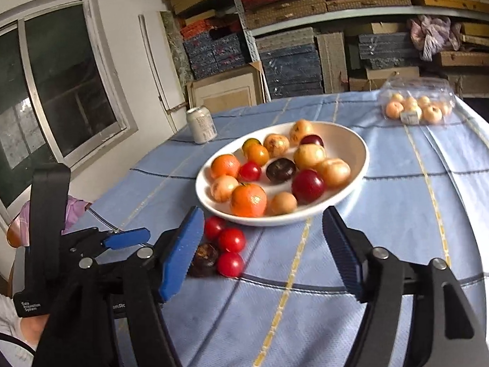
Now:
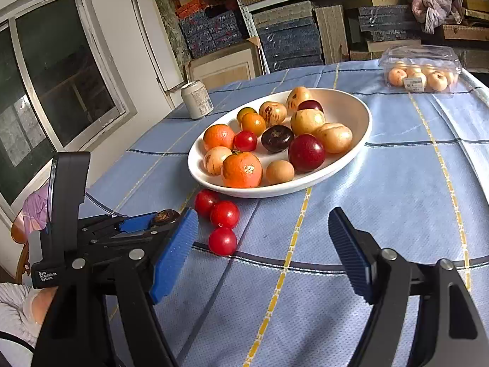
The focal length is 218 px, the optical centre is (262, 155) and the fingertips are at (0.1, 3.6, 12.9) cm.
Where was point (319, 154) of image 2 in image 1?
[319, 188]
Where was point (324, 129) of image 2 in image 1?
[325, 164]
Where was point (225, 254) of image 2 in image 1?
[232, 276]
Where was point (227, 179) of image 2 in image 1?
[234, 208]
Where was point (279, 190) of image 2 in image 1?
[282, 220]
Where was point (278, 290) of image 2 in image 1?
[281, 308]
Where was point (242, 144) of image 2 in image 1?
[247, 174]
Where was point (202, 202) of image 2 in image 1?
[211, 227]
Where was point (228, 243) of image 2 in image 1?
[235, 266]
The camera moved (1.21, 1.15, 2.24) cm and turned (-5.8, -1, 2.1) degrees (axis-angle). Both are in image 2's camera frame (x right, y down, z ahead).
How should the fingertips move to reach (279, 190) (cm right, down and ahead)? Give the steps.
In image 1: (282, 220)
Lens distortion: small
Corrected for the turn = (282, 220) rotated by (5.8, 1, -2.1) degrees = (287, 196)
Shift in x = 287 - 279 = 8 px, too small to triangulate
Depth ≈ 19.2 cm
Right of the camera = (x - centre x) · depth / focal length = (279 - 262) · 19.2 / 218 = 1.5 cm
Down from the camera = (y - centre y) · depth / focal length = (190 - 155) · 19.2 / 218 = 3.1 cm
Offset = (right, down, depth) - fingertips = (1.5, 3.1, 19.2) - (0.1, 3.6, 12.9) = (1.4, -0.5, 6.3) cm
Between the fingers? no
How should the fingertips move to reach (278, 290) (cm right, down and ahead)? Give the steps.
In image 1: (281, 308)
Lens distortion: too large to triangulate
Depth ≈ 15.0 cm
Right of the camera ≈ 1.3 cm
Down from the camera ≈ 10.8 cm
Offset = (right, down, depth) - fingertips = (1.3, 10.8, 15.0) - (0.1, 3.6, 12.9) = (1.2, 7.2, 2.1) cm
Between the fingers? no
